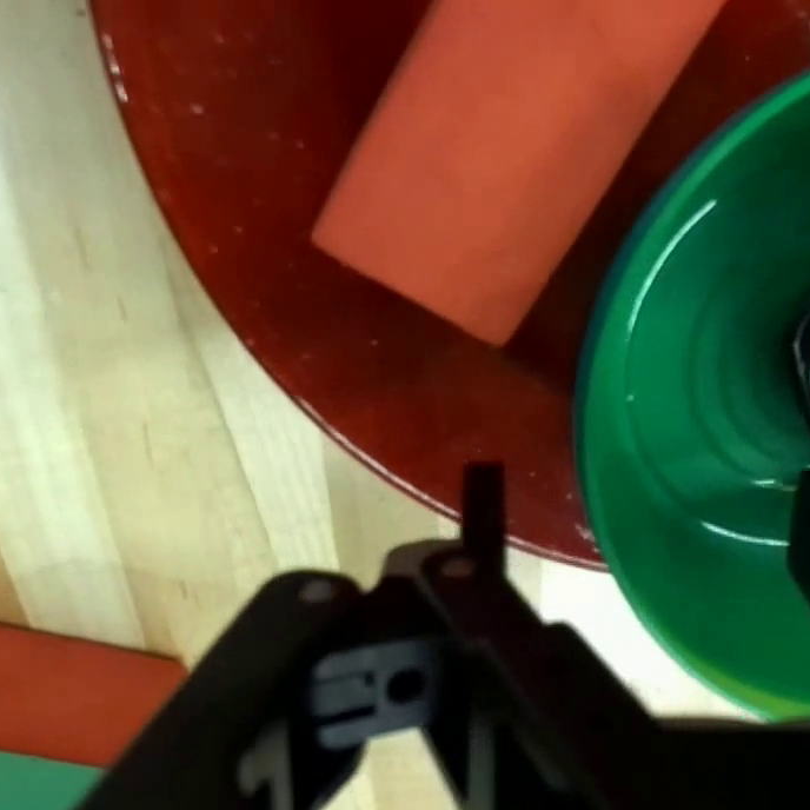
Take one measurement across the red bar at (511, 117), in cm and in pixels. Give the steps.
True size: about 3.7 cm
Endpoints: (405, 50), (612, 182)
Size in pixels = sqrt((612 - 405)^2 + (182 - 50)^2) = 246 px
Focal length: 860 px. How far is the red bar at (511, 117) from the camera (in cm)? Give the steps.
Distance from the camera = focal length * true size / size in pixels = 860 * 3.7 / 246 = 12.9 cm
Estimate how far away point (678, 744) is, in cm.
8.2
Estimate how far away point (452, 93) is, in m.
0.128
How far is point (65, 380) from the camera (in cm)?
18.2
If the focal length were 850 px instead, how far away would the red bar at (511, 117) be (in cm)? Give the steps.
Distance from the camera = focal length * true size / size in pixels = 850 * 3.7 / 246 = 12.8 cm
